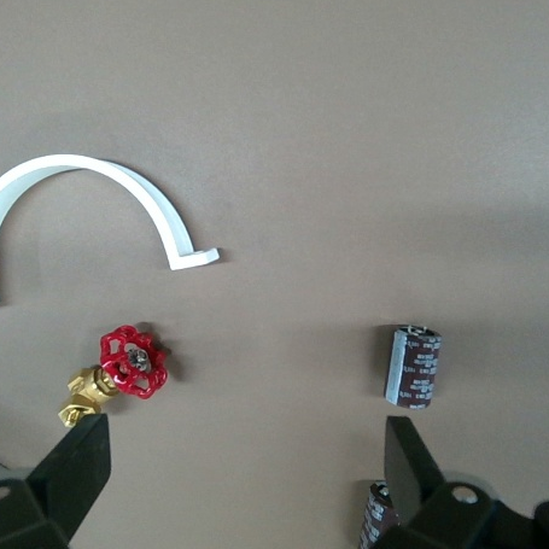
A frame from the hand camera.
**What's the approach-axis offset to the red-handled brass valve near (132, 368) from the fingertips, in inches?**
About 5.2 in along the axis.

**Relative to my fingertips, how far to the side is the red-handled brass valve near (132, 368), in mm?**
82 mm left, approximately.

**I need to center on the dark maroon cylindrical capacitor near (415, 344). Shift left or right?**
That's right.

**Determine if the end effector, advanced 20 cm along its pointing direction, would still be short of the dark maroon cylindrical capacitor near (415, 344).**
No.

